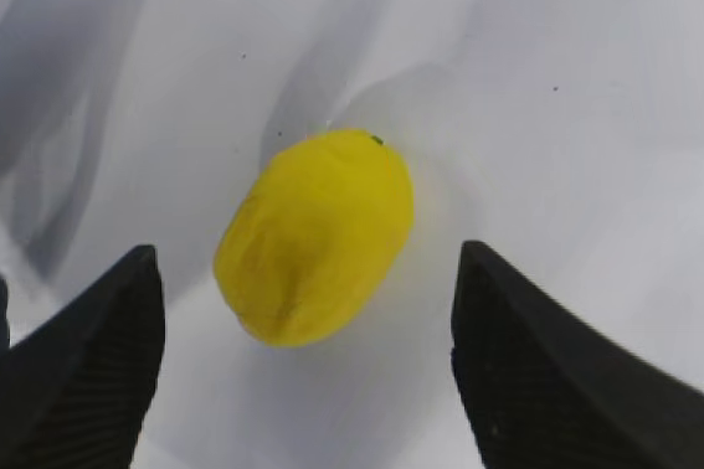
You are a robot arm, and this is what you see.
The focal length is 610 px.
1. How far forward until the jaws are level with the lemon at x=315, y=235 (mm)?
42 mm.
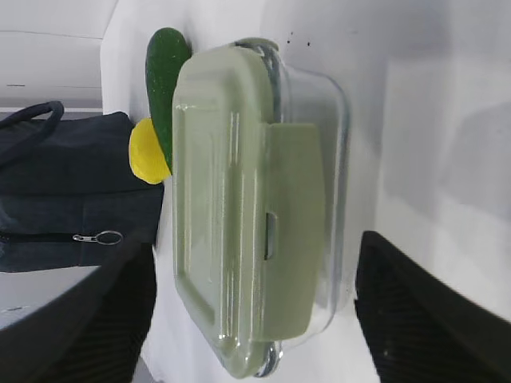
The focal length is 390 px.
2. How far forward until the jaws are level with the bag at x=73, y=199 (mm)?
291 mm.
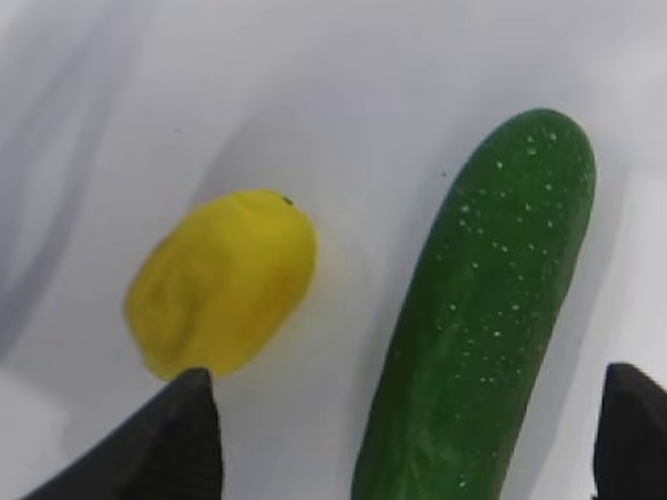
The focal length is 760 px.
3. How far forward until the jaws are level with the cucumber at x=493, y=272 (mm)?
83 mm.
